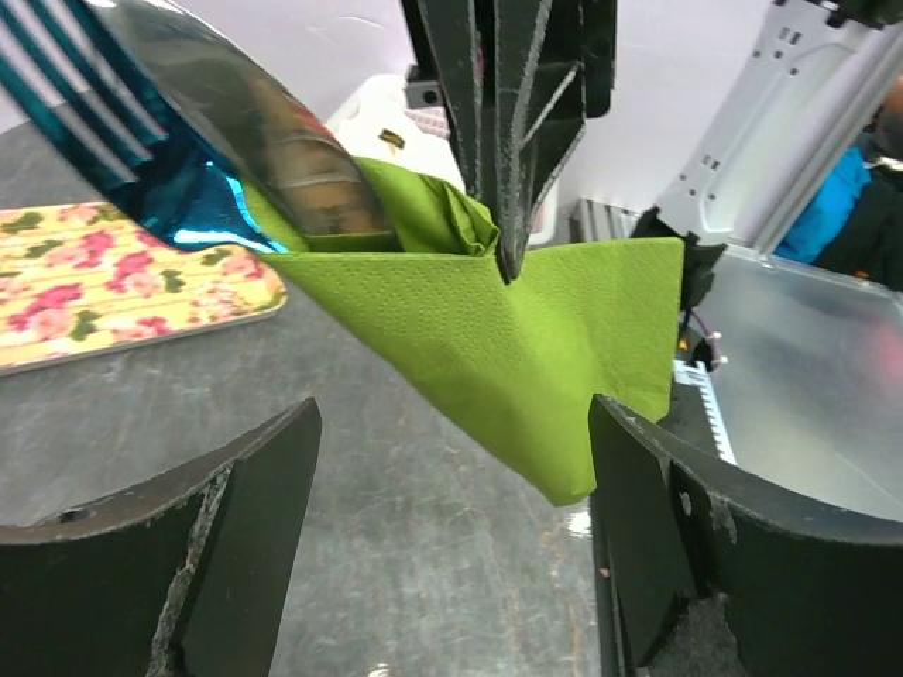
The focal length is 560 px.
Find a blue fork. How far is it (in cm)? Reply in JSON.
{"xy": [184, 193], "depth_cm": 9.9}
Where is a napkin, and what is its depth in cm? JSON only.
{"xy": [512, 358], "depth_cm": 16.9}
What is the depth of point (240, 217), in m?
0.11
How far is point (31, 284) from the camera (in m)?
0.48
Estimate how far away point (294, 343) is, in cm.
50.9
